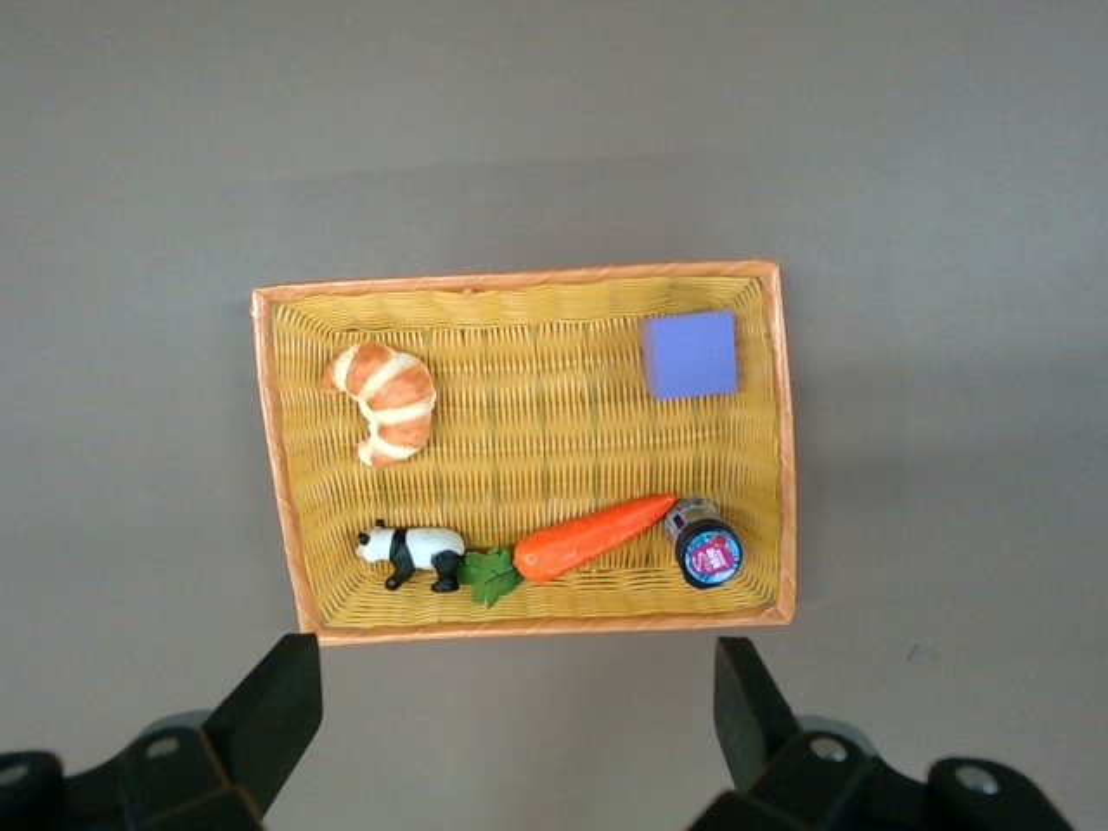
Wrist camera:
[INFO] depth to the basket (meters): 0.571
[INFO] depth to the croissant (meters): 0.518
[INFO] the basket length (meters): 0.397
[INFO] width across the basket (meters): 0.277
